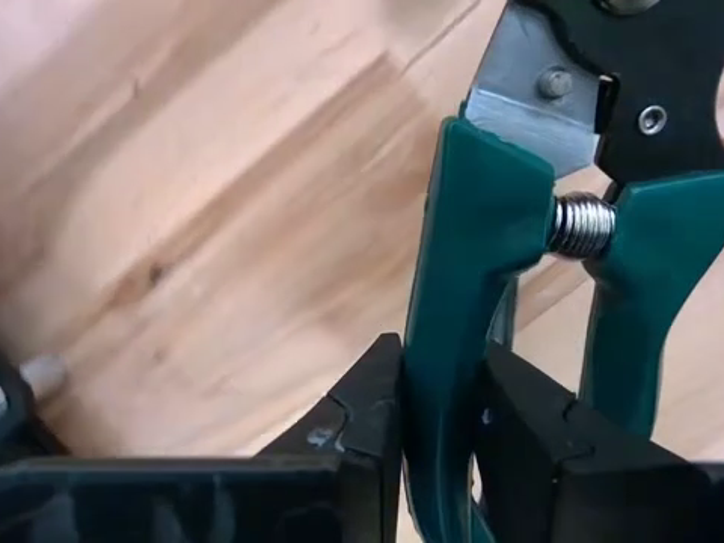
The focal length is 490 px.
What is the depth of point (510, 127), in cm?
8.3
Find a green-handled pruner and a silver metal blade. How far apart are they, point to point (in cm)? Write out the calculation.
Green-handled pruner: at (595, 89), depth ≈ 8.1 cm
Silver metal blade: at (543, 122), depth ≈ 8.3 cm
Difference across the image ≈ 1.0 cm
Depth difference = 8.3 - 8.1 = 0.2 cm
Total distance = √(difference across the image² + depth difference²) = √(1.0² + 0.2²) = 1.0 cm
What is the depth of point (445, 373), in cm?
8.6
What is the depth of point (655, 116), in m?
0.082
